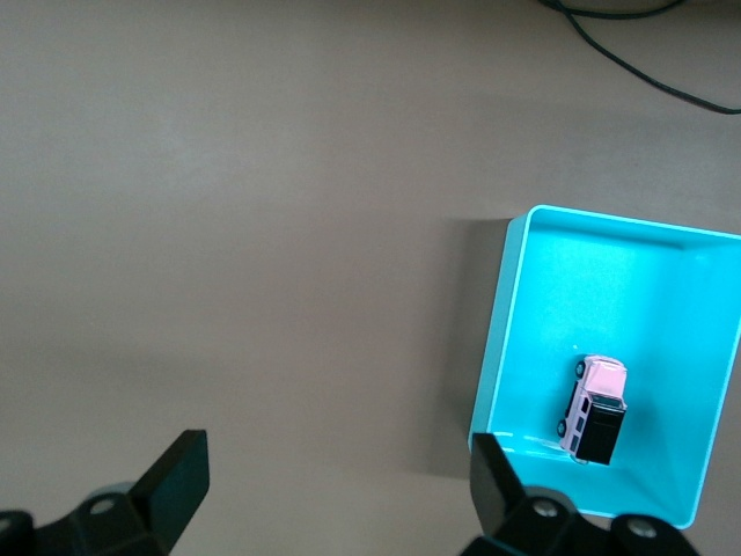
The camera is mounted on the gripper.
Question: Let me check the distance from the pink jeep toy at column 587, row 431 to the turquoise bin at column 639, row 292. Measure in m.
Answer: I get 0.184 m.

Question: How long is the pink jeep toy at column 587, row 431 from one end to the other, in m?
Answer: I'd say 0.128 m.

